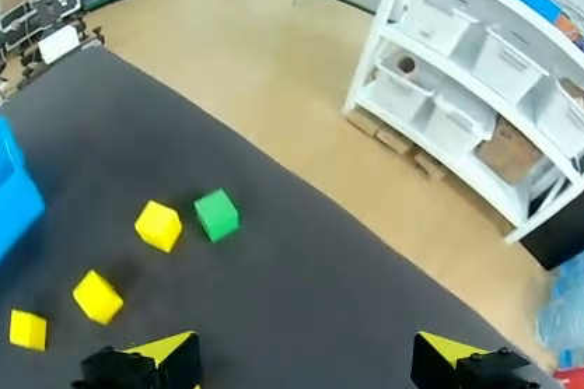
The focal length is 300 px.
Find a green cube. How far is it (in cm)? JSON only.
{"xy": [216, 211], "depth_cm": 25.2}
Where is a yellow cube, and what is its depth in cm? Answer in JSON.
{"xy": [157, 225], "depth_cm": 23.4}
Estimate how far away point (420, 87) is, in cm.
108.5
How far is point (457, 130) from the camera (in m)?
1.134
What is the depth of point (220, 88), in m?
1.383
